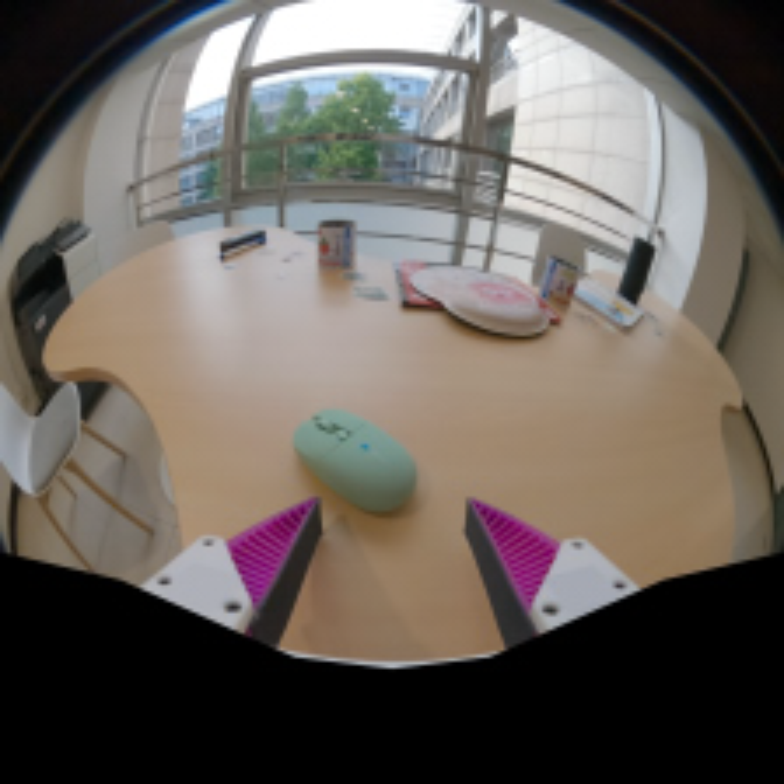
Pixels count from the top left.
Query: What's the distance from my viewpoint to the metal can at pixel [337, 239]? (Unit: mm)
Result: 485 millimetres.
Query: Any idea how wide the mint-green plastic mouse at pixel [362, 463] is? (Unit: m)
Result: 0.055 metres.
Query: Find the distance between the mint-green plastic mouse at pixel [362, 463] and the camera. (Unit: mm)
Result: 199 millimetres.
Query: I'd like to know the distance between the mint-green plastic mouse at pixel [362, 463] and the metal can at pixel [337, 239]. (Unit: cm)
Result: 43.1 centimetres.
